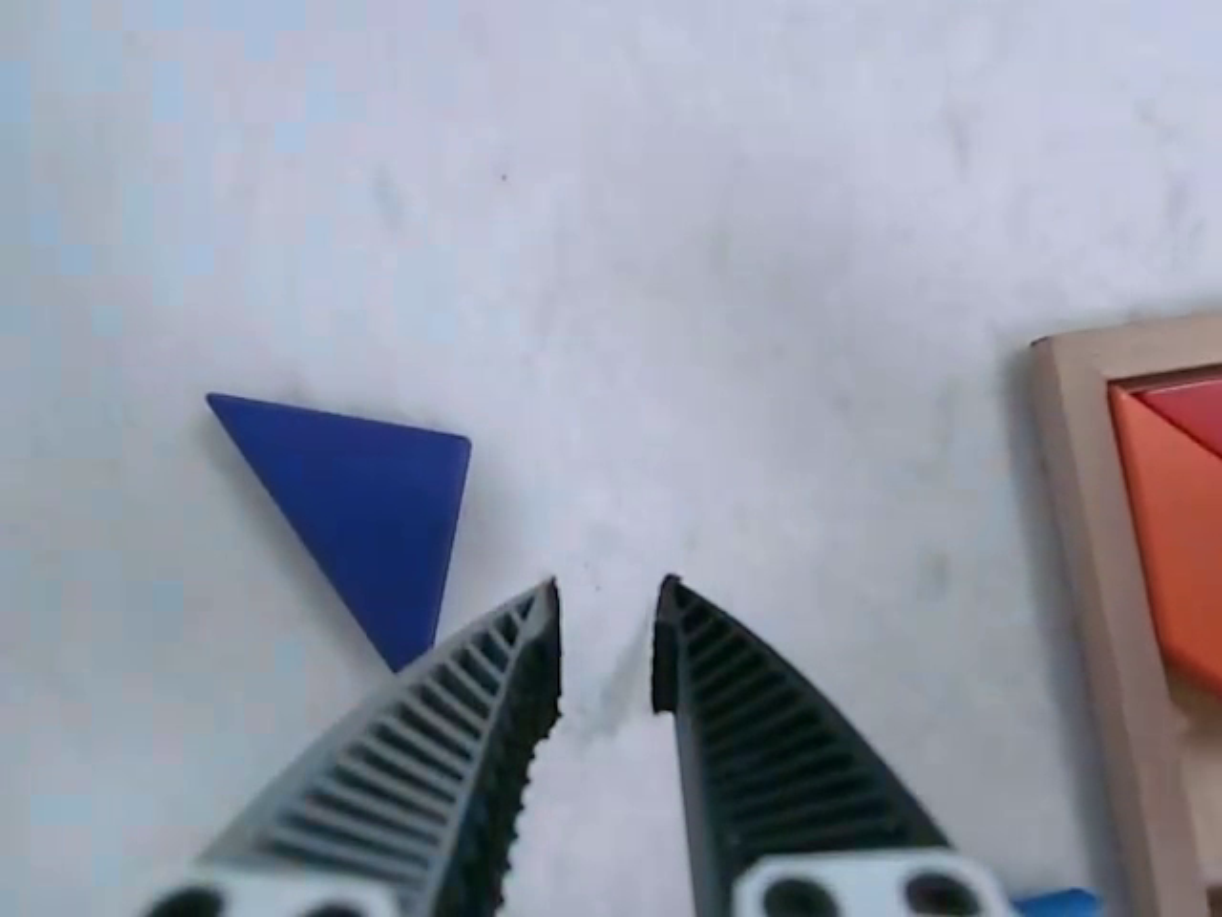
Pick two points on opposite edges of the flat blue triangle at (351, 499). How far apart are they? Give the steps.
Real size ≈ 3.0 cm
Opposite edges: (298, 536), (446, 434)
Size in pixels = √((446 − 298)² + (536 − 434)²) = 180 px
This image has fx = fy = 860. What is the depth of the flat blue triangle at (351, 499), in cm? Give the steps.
Distance from the camera = focal length × real size / size in pixels = 860 × 3.0 / 180 = 14.3 cm
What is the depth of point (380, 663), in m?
0.153
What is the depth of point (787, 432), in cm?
15.9
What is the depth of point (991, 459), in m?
0.160
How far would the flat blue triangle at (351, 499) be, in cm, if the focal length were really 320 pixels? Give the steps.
Distance from the camera = focal length × real size / size in pixels = 320 × 3.0 / 180 = 5.3 cm
